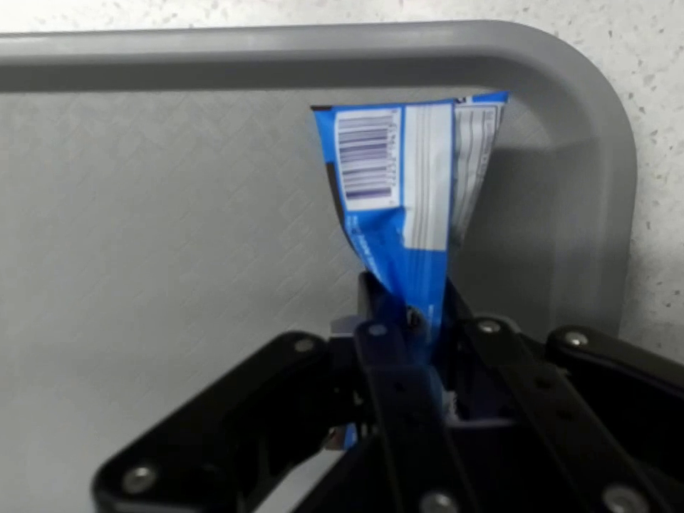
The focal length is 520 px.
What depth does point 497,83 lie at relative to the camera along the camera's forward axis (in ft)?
0.64

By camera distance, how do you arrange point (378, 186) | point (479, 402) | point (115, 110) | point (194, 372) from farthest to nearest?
point (194, 372)
point (115, 110)
point (378, 186)
point (479, 402)

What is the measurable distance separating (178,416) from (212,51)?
5.44 inches

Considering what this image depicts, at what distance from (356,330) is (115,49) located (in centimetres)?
14.2

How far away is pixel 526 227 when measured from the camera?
0.21 m

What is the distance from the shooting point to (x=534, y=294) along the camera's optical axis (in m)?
0.21

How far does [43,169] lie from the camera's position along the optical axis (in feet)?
0.70

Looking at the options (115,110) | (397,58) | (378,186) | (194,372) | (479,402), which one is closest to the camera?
(479,402)

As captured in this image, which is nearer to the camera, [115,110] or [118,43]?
[118,43]

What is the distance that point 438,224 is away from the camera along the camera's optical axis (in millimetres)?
140

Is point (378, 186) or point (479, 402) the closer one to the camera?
point (479, 402)

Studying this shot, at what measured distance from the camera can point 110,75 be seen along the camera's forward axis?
196 millimetres

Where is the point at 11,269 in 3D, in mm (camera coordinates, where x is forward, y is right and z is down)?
(223, -147, 6)

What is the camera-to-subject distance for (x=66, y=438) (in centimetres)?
24.0

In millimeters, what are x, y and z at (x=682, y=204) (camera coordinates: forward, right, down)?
(207, 129, -20)

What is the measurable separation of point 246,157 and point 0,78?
0.341 ft

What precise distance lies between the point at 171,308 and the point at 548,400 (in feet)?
0.56

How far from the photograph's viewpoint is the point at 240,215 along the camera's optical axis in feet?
0.70

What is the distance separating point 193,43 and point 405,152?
97 mm

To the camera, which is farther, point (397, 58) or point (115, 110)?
point (115, 110)

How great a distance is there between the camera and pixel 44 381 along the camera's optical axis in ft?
0.77

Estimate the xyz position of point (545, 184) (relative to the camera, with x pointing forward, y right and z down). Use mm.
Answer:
(205, 78, -28)
